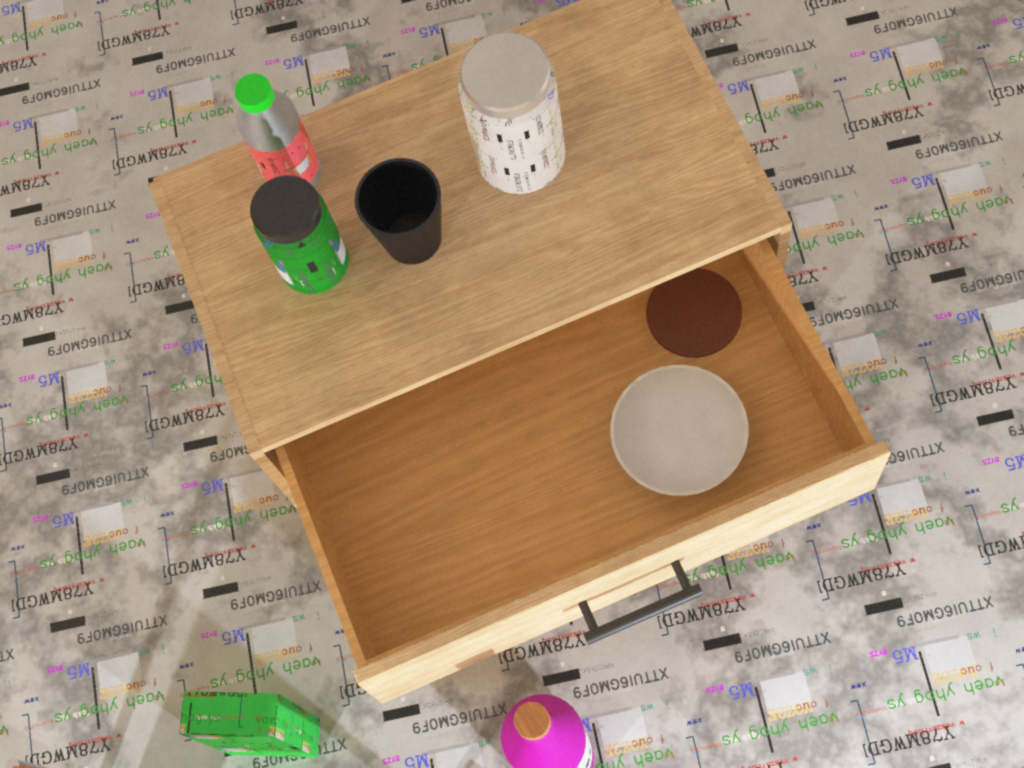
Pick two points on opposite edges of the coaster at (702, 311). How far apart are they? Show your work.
True size ≈ 8.9 cm
Opposite edges: (651, 333), (738, 296)
Size in pixels = √((738 − 651)² + (333 − 296)²) = 95 px
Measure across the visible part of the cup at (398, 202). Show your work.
True size ≈ 8.9 cm
Opposite edges: (398, 158), (398, 261)
Size in pixels = 261 − 158 = 103 px
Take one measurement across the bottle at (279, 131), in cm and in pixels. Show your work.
True size ≈ 4.9 cm
Opposite edges: (248, 147), (301, 121)
Size in pixels = √((301 − 248)² + (147 − 121)²) = 59 px
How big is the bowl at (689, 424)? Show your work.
True size ≈ 12.1 cm
Opposite edges: (618, 460), (739, 400)
Size in pixels = √((739 − 618)² + (460 − 400)²) = 135 px
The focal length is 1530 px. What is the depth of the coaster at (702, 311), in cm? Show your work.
Depth = focal length × true size / size in pixels = 1530 × 8.9 / 95 = 143.3 cm
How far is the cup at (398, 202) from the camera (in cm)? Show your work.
Depth = focal length × true size / size in pixels = 1530 × 8.9 / 103 = 132.2 cm
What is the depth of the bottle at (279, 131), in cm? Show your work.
Depth = focal length × true size / size in pixels = 1530 × 4.9 / 59 = 127.1 cm
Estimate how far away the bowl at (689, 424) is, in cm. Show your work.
Depth = focal length × true size / size in pixels = 1530 × 12.1 / 135 = 137.1 cm
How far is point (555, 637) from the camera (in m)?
1.606
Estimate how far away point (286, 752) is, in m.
1.551
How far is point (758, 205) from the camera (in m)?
1.325
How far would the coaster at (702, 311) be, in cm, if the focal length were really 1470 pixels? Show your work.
Depth = focal length × true size / size in pixels = 1470 × 8.9 / 95 = 137.7 cm
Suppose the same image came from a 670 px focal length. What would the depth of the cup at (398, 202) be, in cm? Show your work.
Depth = focal length × true size / size in pixels = 670 × 8.9 / 103 = 57.9 cm
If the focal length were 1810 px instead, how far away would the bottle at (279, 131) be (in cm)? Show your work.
Depth = focal length × true size / size in pixels = 1810 × 4.9 / 59 = 150.3 cm
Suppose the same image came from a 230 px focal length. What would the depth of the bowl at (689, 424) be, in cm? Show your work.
Depth = focal length × true size / size in pixels = 230 × 12.1 / 135 = 20.6 cm
